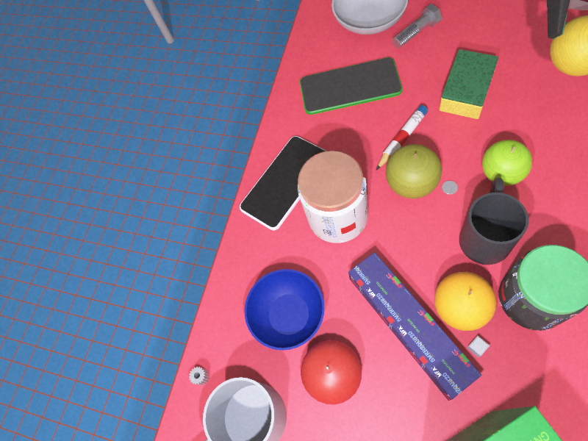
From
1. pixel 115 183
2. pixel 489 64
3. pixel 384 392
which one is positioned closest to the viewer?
pixel 384 392

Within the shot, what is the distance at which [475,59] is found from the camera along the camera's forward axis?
701 millimetres

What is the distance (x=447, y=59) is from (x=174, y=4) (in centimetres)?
147.4

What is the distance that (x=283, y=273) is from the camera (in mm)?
621

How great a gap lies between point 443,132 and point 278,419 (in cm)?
46.6

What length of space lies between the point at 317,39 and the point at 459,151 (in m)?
0.323

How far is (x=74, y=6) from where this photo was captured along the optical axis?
1980 millimetres

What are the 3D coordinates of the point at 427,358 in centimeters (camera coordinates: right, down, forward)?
(15.6, 16.2, 54.7)

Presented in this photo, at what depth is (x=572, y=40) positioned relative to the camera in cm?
52.6

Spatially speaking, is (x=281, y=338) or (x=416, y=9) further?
(x=416, y=9)

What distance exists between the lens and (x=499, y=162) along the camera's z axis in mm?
613

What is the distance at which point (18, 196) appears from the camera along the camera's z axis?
162.7 centimetres

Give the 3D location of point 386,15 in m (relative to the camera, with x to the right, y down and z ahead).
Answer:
(0.160, -0.354, 0.808)

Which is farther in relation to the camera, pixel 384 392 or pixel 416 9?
pixel 416 9

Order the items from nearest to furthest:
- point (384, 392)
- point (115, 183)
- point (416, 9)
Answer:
point (384, 392), point (416, 9), point (115, 183)

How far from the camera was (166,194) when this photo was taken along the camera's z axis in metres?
1.526

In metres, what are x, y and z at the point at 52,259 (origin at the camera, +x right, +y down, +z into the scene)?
(-0.776, 0.126, 1.500)

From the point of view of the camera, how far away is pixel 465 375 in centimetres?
53.3

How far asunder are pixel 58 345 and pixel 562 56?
142.5 cm

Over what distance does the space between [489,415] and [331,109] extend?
0.484 m

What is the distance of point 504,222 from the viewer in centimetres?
61.6

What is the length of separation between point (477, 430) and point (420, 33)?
61.4 centimetres

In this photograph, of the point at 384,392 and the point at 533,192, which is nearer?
the point at 384,392
